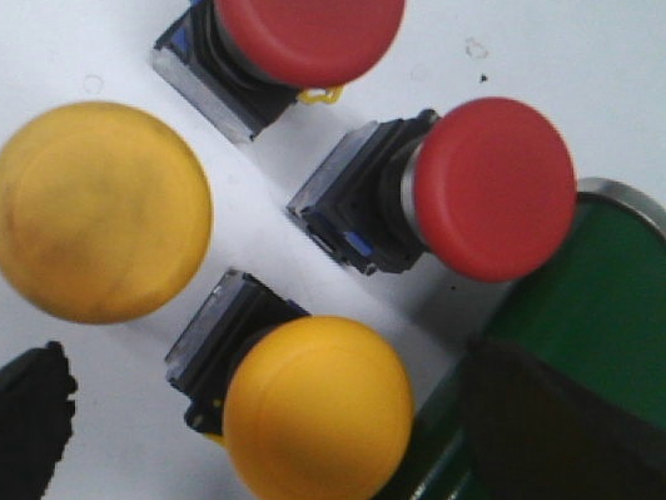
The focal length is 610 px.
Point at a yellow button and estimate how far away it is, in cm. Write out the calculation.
Position in the image: (99, 206)
Endpoints: (97, 103), (97, 322)
Apparent size = 322 - 103 = 219 px
Physical size: about 3.7 cm
Distance = focal length * physical size / apparent size = 610 * 3.7 / 219 = 10.3 cm
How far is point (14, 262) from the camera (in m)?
0.100
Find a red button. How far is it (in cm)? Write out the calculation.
Position in the image: (313, 28)
Endpoints: (227, 29), (397, 29)
Apparent size = 397 - 227 = 170 px
Physical size: about 3.3 cm
Distance = focal length * physical size / apparent size = 610 * 3.3 / 170 = 11.8 cm
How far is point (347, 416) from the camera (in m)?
0.117
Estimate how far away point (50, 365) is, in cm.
10.4
